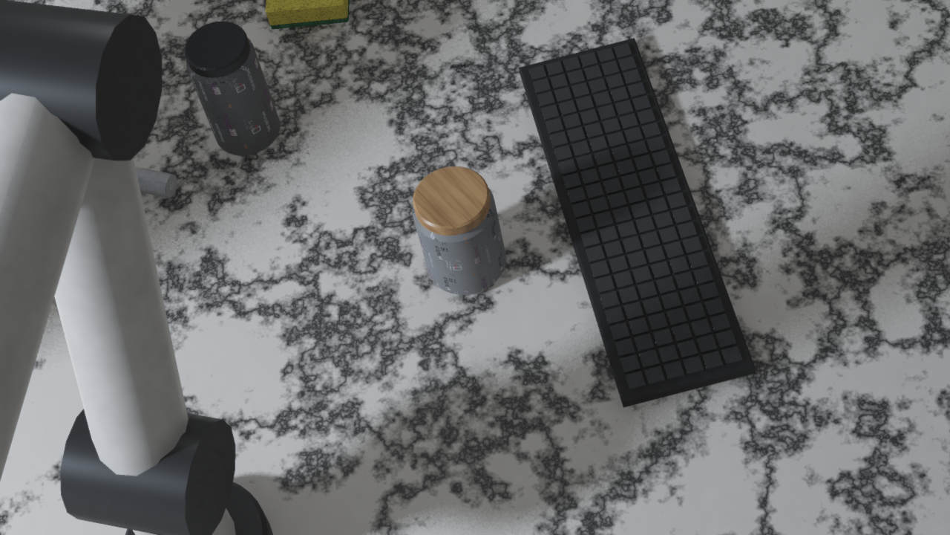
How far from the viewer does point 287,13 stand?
2.01 metres

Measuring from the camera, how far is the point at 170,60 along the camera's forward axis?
203.2 cm

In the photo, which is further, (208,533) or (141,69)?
(208,533)

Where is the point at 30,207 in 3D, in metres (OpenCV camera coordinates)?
(-0.300, -0.040, 1.207)

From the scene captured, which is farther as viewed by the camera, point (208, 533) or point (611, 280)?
point (611, 280)

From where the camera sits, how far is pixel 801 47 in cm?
192.2

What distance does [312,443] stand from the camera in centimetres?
172.9

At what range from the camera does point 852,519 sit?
1611 mm

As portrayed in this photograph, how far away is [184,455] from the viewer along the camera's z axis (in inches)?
57.99

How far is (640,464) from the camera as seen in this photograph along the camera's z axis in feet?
5.48

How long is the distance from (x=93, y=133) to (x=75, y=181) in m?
0.04

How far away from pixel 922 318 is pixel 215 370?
0.69m

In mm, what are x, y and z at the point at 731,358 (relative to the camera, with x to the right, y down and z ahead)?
(244, 86, 1700)

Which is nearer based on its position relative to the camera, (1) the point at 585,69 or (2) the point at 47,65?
(2) the point at 47,65

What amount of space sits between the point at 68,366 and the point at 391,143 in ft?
1.35

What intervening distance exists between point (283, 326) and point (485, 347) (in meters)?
0.21

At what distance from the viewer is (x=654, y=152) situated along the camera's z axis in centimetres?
185.2

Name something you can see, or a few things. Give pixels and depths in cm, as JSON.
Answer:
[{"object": "keyboard", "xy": [634, 225], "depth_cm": 180.4}, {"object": "battery", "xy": [156, 182], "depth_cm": 190.4}]
